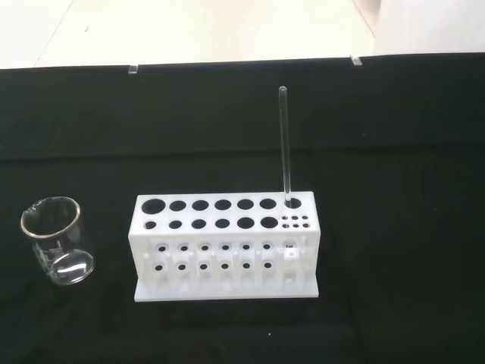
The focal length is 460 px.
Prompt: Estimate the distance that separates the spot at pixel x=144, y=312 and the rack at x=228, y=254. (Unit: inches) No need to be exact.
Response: roughly 5 in

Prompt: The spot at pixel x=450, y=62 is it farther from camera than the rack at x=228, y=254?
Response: yes

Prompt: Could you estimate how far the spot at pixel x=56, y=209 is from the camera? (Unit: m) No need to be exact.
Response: roughly 0.59 m

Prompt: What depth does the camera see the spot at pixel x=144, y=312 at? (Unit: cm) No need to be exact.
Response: roughly 57 cm

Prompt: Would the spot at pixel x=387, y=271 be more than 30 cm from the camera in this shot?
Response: yes

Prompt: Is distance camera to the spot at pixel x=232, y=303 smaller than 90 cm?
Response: yes

